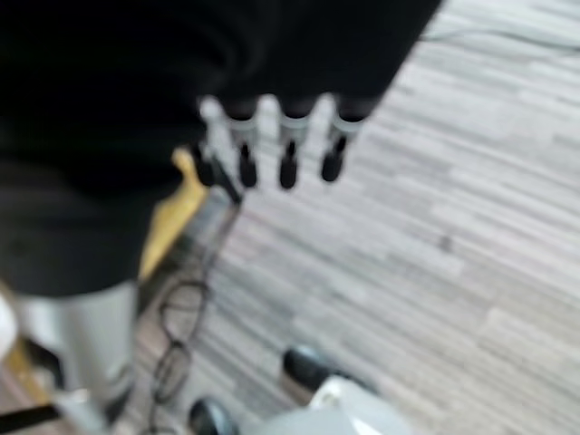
the surface at (401, 300) depth value: 0.60 m
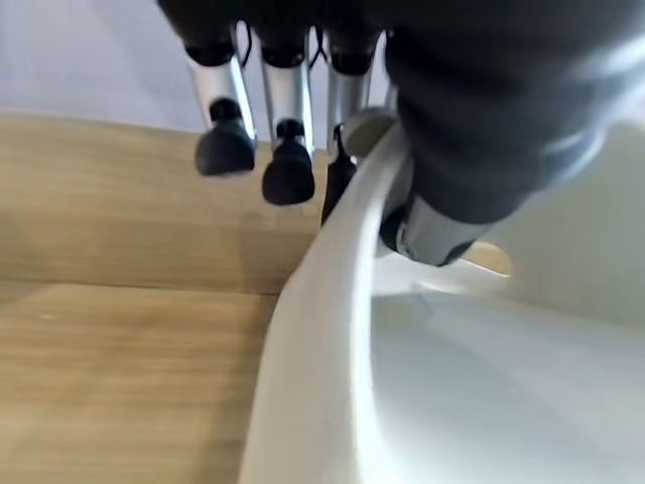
the surface at (299, 165) depth value: 0.12 m
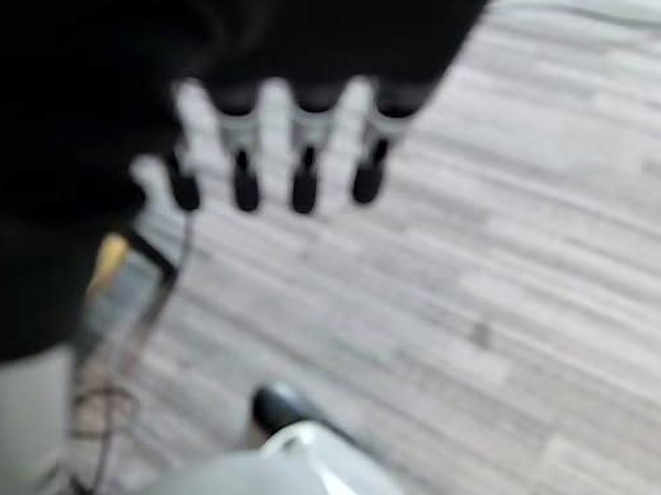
the surface at (101, 447) depth value: 0.57 m
